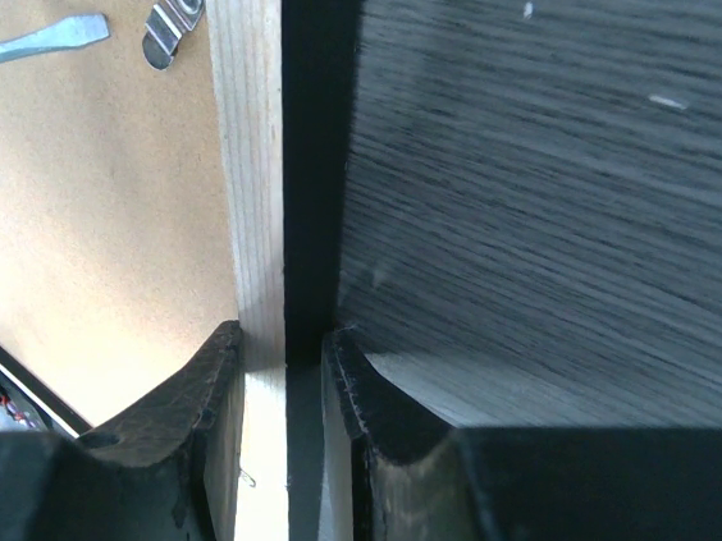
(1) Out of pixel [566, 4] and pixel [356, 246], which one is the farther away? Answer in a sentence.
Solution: I think pixel [356, 246].
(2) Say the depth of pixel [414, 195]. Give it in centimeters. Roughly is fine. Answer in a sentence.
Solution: I'd say 11 cm.
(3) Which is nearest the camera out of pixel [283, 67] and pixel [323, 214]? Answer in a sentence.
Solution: The closer one is pixel [283, 67].
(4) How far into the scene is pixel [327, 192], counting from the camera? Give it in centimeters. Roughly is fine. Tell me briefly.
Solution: 11 cm or so.
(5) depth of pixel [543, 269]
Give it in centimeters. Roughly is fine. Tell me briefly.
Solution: Depth: 10 cm.
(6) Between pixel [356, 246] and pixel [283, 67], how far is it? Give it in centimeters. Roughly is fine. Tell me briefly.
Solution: Close to 5 cm.
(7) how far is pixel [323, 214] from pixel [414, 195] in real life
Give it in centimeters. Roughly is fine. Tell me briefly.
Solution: About 2 cm.
